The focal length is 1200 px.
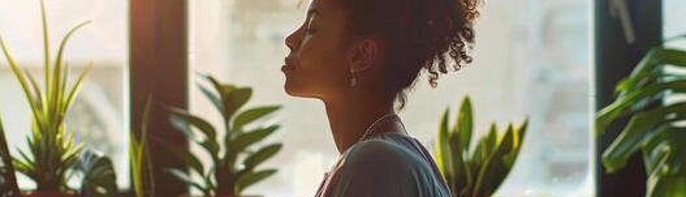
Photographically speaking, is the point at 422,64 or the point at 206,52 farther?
the point at 206,52

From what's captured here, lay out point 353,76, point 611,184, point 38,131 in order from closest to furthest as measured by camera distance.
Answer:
1. point 353,76
2. point 38,131
3. point 611,184

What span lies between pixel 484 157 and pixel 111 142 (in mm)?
733

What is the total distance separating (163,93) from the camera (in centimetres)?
233

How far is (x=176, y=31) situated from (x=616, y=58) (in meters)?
0.89

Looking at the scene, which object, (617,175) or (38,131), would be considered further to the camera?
(617,175)

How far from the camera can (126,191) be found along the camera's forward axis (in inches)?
91.1

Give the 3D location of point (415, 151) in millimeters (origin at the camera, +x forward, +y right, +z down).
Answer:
(1014, 62, 45)

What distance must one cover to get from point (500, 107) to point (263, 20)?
52cm

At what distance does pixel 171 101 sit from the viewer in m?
2.33

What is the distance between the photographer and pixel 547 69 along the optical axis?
2473 mm

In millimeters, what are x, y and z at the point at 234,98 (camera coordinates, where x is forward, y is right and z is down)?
(2133, -193, 0)

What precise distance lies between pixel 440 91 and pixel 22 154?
2.80ft

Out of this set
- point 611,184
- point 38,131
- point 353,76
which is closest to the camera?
point 353,76

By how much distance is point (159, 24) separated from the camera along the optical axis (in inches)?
91.8

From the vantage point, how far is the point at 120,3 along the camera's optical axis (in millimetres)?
2345

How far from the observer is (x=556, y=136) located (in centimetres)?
247

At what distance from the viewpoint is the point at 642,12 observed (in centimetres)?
245

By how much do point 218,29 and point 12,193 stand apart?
0.95m

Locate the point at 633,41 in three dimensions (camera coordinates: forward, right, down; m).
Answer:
(2.44, 0.59, -0.12)

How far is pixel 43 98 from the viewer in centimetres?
224

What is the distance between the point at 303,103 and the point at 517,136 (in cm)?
46

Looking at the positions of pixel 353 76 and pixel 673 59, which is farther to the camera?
pixel 673 59
